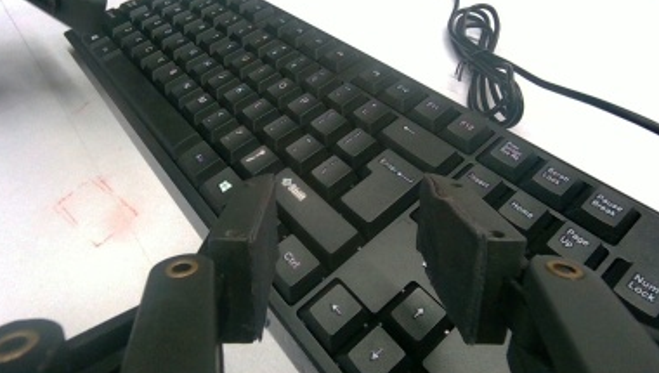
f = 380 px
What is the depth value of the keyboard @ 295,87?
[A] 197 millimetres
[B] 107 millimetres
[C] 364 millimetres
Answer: [A]
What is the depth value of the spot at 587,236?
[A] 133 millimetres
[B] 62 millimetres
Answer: [A]
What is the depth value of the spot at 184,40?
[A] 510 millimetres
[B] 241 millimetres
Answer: [B]
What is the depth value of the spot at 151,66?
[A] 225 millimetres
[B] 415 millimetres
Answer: [A]
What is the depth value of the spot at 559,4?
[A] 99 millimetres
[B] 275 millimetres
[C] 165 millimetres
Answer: [B]
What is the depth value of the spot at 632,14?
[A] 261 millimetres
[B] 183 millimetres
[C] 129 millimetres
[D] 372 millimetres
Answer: [A]
